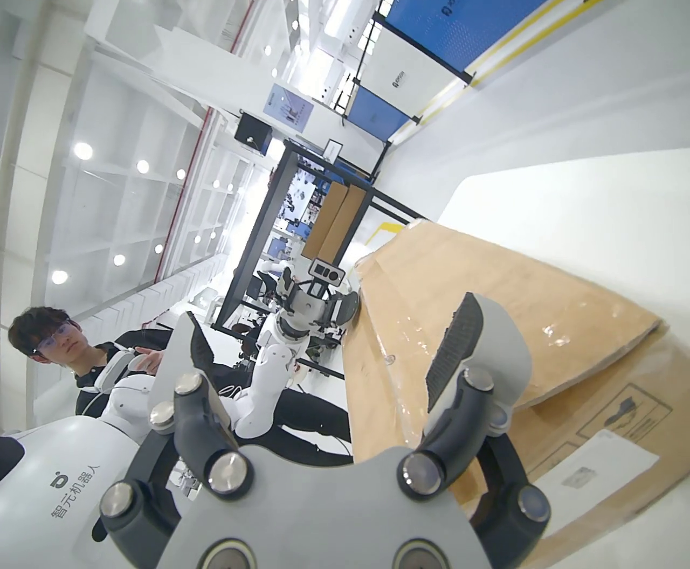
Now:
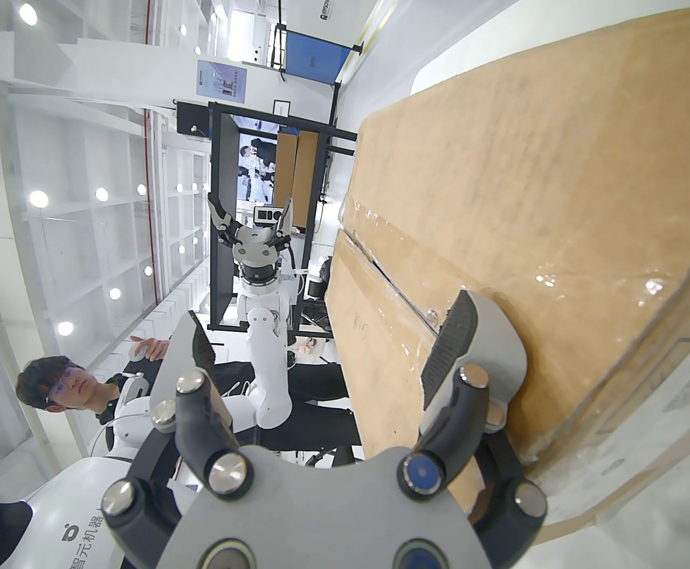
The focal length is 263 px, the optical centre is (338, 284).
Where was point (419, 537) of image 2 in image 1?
on the gripper
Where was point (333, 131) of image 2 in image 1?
[378, 193]
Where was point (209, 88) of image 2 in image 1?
[275, 110]
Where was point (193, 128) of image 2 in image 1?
[249, 139]
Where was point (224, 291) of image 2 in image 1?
[236, 297]
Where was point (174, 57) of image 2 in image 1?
[254, 74]
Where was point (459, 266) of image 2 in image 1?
hidden
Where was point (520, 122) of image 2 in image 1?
[526, 302]
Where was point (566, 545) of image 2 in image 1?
out of view
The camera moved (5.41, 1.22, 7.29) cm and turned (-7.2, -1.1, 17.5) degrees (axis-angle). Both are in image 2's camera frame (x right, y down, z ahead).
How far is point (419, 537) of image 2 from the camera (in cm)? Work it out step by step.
Same point in image 1: it moves with the camera, so can't triangulate
Depth ≈ 4.8 cm
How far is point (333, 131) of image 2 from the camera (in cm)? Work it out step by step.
Same point in image 1: (378, 193)
Lens distortion: small
With the camera's turn undone = (378, 193) rotated by (7.2, 1.1, -17.5) degrees = (349, 145)
Parallax in x = 349 − 333 = 16 px
Pixels from centre = 349 − 338 = 11 px
Depth = (focal length × move right − pixels from centre × move ahead) ÷ parallax = (263 × 5.41 − 11 × 7.29) ÷ 16 = (1422.83 − 80.19) ÷ 16 = 1342.64 ÷ 16 = 83.9 cm
